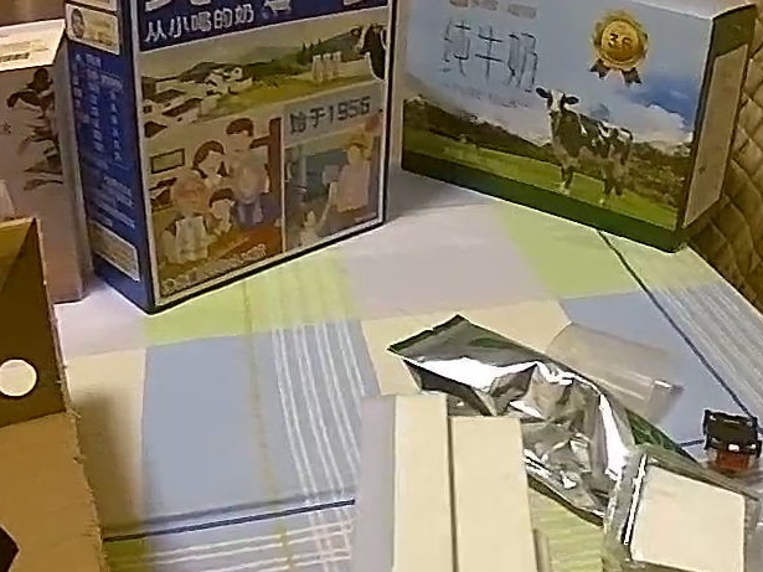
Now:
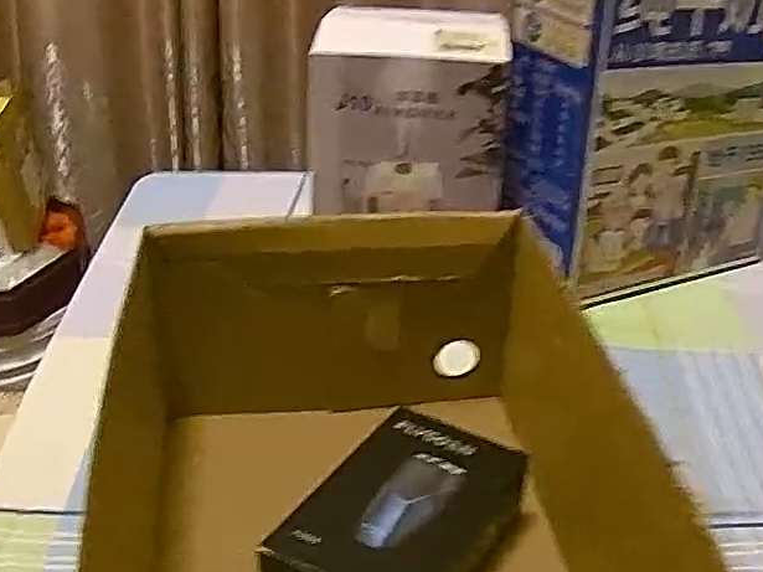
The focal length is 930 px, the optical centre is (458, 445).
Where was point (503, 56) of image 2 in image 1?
[50, 58]
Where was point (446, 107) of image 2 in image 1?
out of view
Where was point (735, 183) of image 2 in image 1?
[330, 145]
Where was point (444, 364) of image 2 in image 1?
[5, 385]
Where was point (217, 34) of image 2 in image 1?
out of view
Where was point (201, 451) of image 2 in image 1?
out of view
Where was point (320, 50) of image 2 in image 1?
out of view
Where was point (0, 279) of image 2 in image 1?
out of view
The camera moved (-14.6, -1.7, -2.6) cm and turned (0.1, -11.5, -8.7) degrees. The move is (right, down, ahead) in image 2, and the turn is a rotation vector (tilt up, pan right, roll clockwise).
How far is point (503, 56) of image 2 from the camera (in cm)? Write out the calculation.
In image 1: (50, 58)
Lens distortion: too large to triangulate
Depth by eye: about 58.2 cm
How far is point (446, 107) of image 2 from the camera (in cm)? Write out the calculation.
In image 1: out of view, so can't triangulate
Depth by eye: about 59.9 cm
